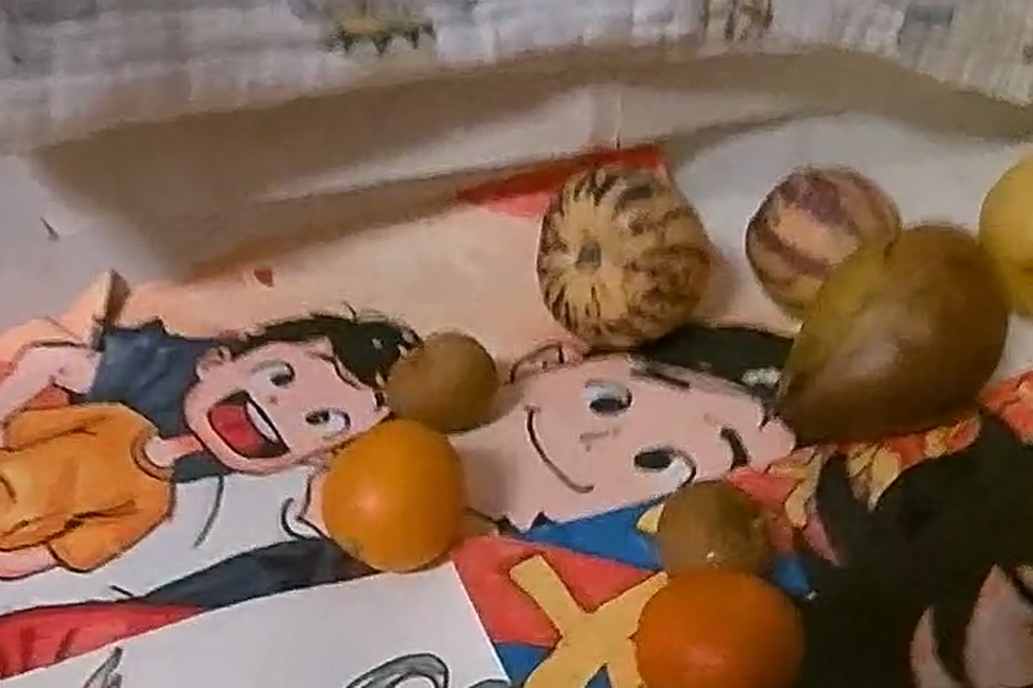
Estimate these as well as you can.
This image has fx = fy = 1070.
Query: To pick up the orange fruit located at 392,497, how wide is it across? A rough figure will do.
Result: 3 cm
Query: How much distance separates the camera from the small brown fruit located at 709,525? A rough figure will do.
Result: 23 cm
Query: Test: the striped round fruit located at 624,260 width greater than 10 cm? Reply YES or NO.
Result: NO
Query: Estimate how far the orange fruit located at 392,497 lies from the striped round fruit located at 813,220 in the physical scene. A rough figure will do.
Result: 15 cm
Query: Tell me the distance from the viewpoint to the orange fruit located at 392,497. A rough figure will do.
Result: 24 cm
